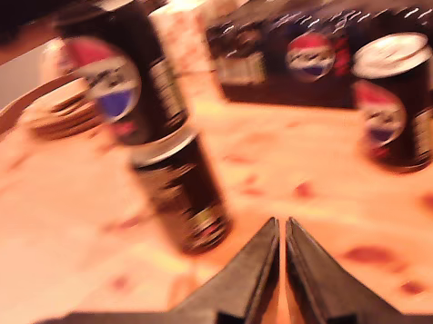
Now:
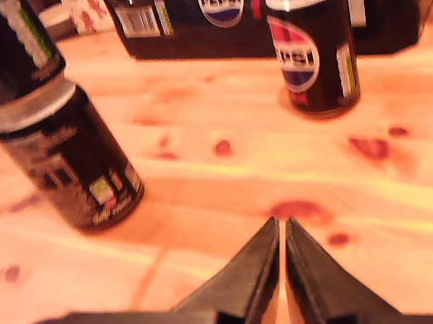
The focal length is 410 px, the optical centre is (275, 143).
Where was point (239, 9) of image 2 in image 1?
[327, 66]
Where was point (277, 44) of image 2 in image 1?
[362, 105]
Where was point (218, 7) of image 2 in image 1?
[308, 64]
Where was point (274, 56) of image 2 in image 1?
[355, 109]
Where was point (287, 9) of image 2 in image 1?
[376, 76]
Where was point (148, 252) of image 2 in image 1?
hidden
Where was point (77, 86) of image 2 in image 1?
[196, 131]
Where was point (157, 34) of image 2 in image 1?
[250, 81]
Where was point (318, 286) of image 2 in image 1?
on the gripper
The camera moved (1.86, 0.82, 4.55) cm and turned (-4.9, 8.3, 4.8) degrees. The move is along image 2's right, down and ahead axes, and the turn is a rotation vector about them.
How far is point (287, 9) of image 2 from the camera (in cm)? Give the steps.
Match in image 1: (376, 76)
Lens distortion: small
Without the rotation = (376, 76) rotated by (4.9, -8.3, -4.8) degrees = (309, 36)
Parallax in y = 36 - 9 = 27 px
Pixels from centre = 36 - 143 = -107 px
Depth = (focal length × move down - pixels from centre × move ahead) / parallax = (410 × 0.82 - (-107) × 4.55) / 27 = (336.2 - (-486.85)) / 27 = 823.05 / 27 = 30.5 cm
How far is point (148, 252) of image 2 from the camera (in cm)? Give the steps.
Match in image 1: hidden, so can't triangulate
Depth ≈ 29.3 cm
